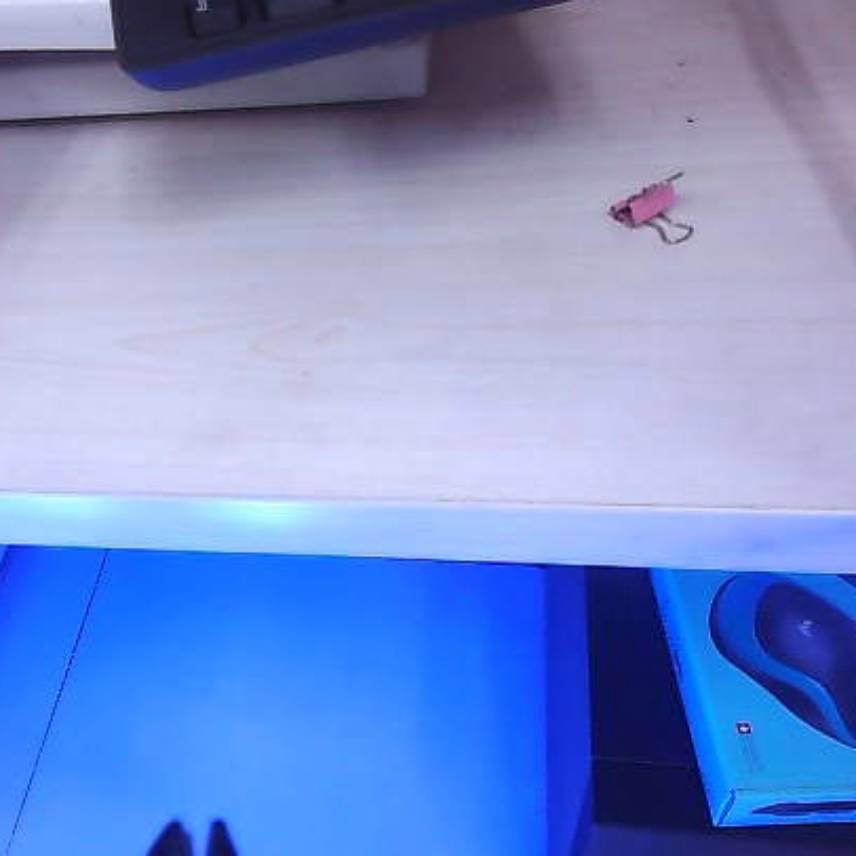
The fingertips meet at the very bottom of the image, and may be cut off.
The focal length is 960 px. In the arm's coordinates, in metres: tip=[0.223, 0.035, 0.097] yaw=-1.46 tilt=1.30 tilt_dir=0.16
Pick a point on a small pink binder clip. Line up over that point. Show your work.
Small pink binder clip: at (644, 209)
Going straight down, the gripper lands: below the picture
Error right in the picture ≈ 0.095 m
Error up in the picture ≈ 0.212 m
Picture right, in the arm's axes = (cos(yaw), sin(yaw)) = (cos(-1.46), sin(-1.46)) = (0.111, -0.994)
Picture up, in the arm's axes = (-sin(yaw), cos(yaw)) = (0.994, 0.111)
Move = error right * picture right + error up * picture up = 0.095 * (0.111, -0.994) + 0.212 * (0.994, 0.111) = (0.221, -0.071) m
Goal = tip + move = (0.223, 0.035) + (0.221, -0.071) = (0.444, -0.036) m
Distance to move = sqrt(0.221^2 + (-0.071)^2) = 0.232 m
Already lined up (within 0.02 m)? 0.232 >= 0.02, so no
